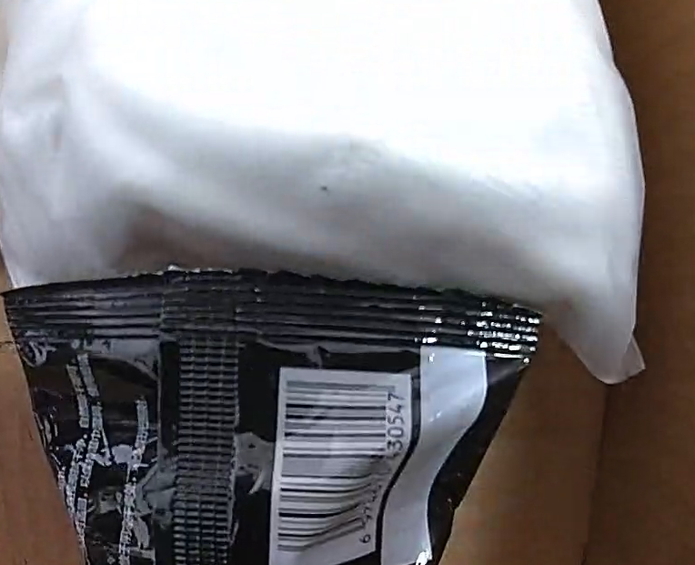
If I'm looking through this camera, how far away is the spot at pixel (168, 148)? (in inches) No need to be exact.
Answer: 2
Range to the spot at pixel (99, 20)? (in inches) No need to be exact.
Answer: 2
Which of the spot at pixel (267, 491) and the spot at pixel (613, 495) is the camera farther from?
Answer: spot at pixel (613, 495)
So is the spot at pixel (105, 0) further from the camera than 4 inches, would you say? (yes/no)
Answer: No
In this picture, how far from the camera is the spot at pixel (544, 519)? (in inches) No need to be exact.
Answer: 5
